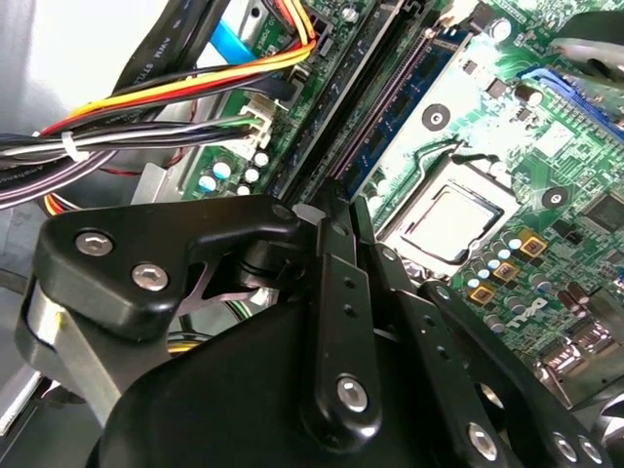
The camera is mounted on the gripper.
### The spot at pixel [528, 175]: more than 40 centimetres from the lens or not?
No.

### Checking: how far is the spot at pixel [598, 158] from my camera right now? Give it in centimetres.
Roughly 17.4 centimetres.

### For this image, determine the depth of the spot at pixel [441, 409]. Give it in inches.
Roughly 2.8 inches.

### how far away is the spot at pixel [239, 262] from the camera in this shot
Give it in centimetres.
Roughly 11.4 centimetres.

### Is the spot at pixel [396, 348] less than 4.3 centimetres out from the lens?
No.

